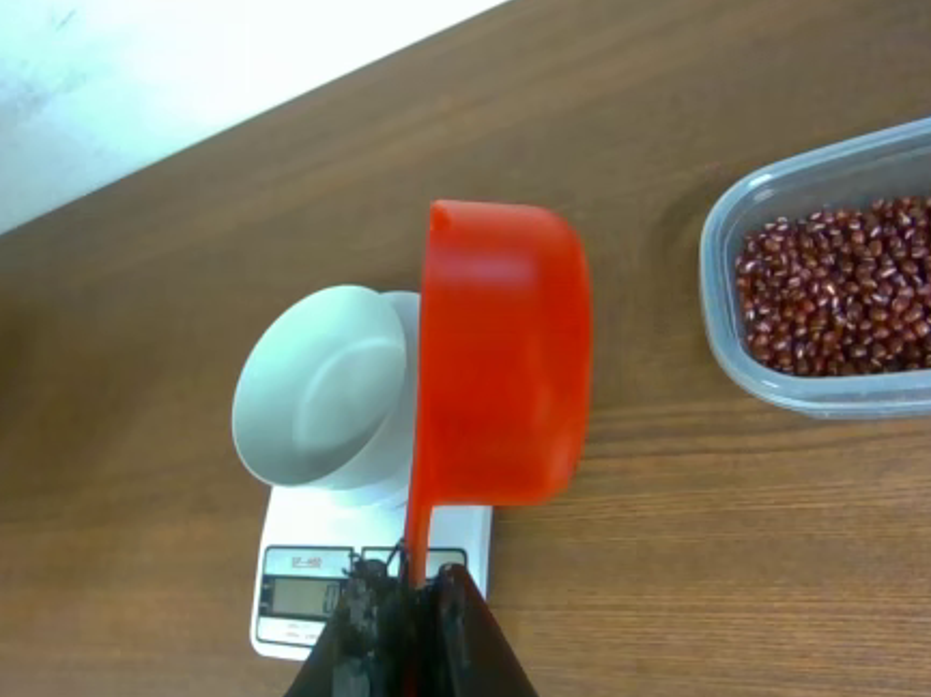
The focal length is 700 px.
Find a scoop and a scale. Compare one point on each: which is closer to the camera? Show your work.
Scoop: pixel (504, 278), depth ≈ 9.5 cm
Scale: pixel (327, 525), depth ≈ 41.5 cm
Compare the depths: 9.5 < 41.5
Answer: scoop
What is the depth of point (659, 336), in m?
0.385
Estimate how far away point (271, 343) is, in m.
0.424
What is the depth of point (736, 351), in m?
0.282
